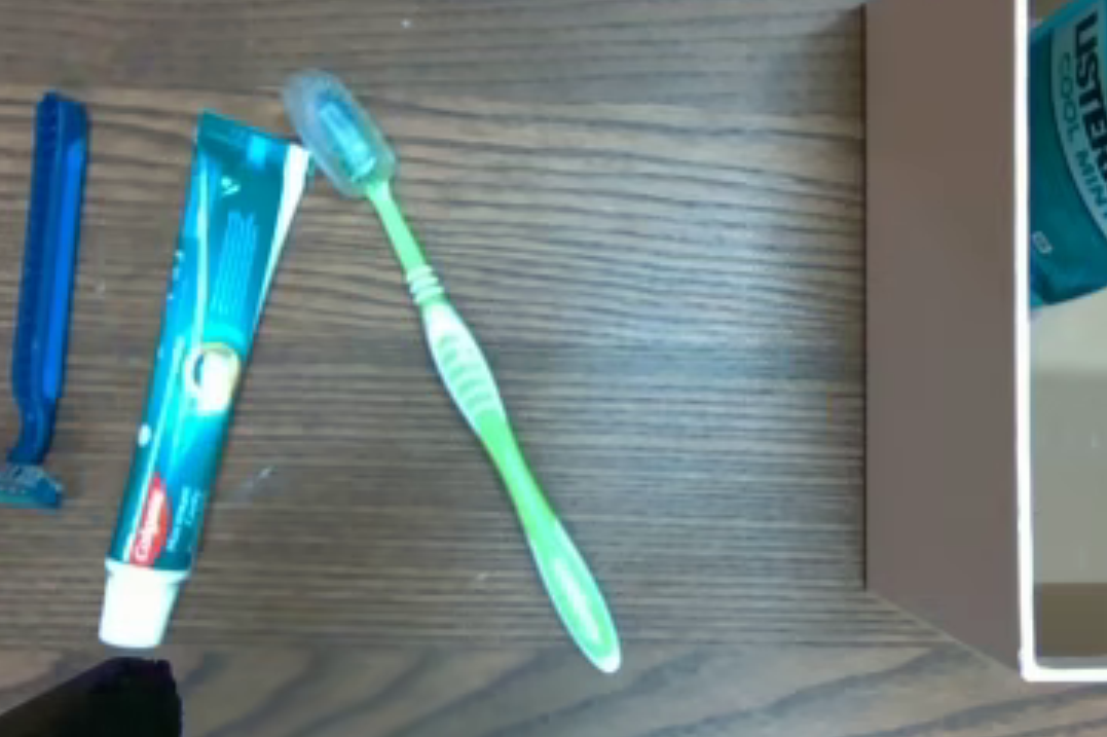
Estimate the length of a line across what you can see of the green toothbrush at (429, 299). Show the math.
Actual size ≈ 18.2 cm
Edges: (307, 73), (619, 648)
Size in the image = √((619 - 307)² + (648 - 73)²) = 654 px
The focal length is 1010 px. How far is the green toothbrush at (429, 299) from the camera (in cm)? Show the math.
Depth = focal length × actual size / size in the image = 1010 × 18.2 / 654 = 28.1 cm
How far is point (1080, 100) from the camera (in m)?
0.22
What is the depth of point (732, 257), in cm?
30.6
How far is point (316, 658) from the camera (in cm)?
28.5
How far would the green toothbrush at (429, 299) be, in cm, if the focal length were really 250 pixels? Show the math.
Depth = focal length × actual size / size in the image = 250 × 18.2 / 654 = 7.0 cm
